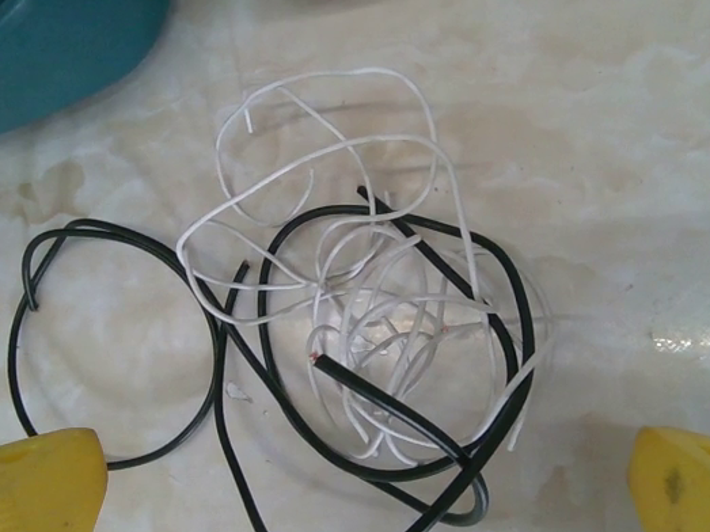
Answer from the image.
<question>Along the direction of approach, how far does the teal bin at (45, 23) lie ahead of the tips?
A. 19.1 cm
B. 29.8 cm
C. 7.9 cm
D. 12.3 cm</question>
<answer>D</answer>
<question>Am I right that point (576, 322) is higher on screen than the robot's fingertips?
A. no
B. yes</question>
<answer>B</answer>
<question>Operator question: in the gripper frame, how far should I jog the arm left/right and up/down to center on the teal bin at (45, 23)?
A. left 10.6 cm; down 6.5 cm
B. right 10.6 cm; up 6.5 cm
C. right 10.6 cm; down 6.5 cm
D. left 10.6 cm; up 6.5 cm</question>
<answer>D</answer>
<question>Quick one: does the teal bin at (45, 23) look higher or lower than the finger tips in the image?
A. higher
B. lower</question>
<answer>A</answer>
